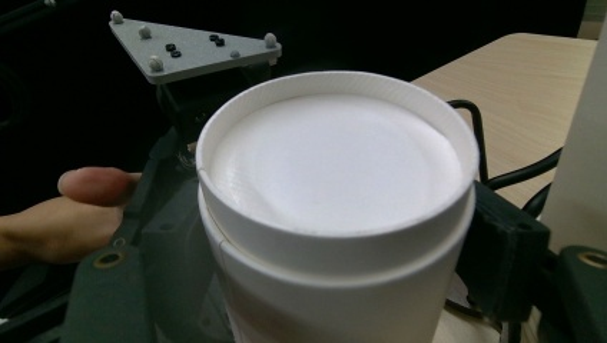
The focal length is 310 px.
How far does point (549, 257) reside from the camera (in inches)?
2.84

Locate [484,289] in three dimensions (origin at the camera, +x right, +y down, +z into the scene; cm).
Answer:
(4.7, 3.0, 7.9)

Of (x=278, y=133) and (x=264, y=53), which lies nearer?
(x=278, y=133)

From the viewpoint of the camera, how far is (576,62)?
1.376ft

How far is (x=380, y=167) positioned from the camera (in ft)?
0.234

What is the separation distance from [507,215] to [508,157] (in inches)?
12.38

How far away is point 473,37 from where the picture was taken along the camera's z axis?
3.215 ft

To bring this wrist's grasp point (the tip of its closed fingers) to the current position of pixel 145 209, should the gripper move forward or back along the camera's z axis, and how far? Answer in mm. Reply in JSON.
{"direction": "forward", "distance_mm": 25}

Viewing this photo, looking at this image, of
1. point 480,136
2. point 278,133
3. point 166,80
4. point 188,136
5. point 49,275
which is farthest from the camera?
point 49,275

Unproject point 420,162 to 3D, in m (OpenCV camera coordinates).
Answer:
(0.027, -0.002, 0.072)

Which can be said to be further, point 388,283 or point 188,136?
point 188,136

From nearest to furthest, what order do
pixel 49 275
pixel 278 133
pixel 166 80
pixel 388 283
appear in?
pixel 388 283
pixel 278 133
pixel 166 80
pixel 49 275

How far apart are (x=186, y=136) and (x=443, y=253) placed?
140 millimetres

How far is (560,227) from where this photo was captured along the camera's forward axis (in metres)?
0.112

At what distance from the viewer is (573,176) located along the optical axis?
10.0 cm

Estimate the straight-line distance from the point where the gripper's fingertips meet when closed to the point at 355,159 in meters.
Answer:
0.040

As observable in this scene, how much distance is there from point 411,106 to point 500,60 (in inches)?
20.83

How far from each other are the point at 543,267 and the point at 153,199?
14.7 centimetres

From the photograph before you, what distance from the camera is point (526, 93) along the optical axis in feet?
1.338

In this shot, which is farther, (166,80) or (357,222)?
(166,80)

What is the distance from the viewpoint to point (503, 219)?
0.241 ft

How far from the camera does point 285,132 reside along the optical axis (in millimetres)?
80

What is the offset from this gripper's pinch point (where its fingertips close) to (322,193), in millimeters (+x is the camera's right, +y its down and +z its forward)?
(-4, -2, -45)

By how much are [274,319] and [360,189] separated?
0.111 feet

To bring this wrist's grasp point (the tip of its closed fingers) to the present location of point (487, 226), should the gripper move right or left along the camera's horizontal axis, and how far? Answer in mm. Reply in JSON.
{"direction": "right", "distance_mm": 36}

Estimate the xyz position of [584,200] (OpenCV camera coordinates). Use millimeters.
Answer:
(90, 10, 98)
